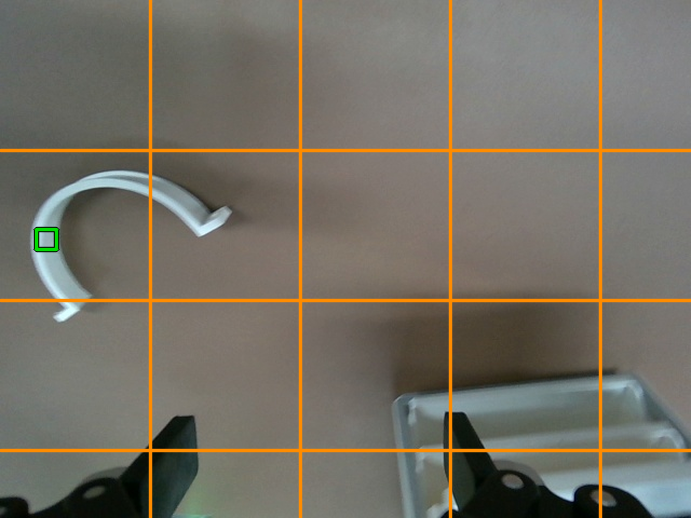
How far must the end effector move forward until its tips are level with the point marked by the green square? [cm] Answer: 20.7
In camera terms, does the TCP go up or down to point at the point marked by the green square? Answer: up
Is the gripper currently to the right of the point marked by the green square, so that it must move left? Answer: Yes
